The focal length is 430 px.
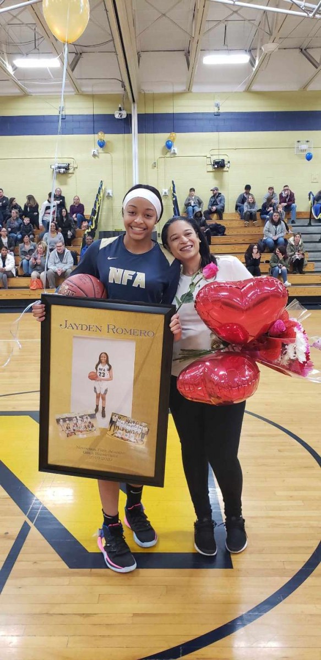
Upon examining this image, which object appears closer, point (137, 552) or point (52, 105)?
point (137, 552)

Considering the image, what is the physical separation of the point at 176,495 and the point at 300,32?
1123 cm

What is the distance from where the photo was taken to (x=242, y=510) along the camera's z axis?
2.09m

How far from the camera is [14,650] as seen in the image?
4.42 feet

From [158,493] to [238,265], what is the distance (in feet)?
4.31

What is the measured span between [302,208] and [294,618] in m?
11.5

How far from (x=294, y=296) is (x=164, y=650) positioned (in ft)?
25.6

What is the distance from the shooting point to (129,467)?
1.55 metres

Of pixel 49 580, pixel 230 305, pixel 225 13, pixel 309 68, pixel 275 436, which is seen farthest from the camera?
pixel 309 68

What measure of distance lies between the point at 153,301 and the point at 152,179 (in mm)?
10661

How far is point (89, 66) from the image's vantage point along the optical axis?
34.9 ft

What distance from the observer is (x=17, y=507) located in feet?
6.86

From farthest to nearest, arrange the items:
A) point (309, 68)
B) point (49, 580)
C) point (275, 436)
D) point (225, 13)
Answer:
point (309, 68) → point (225, 13) → point (275, 436) → point (49, 580)

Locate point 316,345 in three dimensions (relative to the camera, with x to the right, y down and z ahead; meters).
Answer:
(0.54, 0.05, 1.49)

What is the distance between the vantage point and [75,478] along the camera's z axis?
2385 millimetres

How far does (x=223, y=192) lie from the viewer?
11.5 m

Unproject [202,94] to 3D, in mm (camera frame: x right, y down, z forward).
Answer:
(1107, -6145, 11188)

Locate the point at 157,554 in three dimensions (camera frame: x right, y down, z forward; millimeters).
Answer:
(-14, 939, 1789)

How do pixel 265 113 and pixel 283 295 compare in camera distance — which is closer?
pixel 283 295

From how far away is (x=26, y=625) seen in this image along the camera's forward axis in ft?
4.72

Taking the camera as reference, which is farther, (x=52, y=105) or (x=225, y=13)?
(x=52, y=105)

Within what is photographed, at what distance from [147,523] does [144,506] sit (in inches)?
9.1

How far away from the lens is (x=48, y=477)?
2375mm
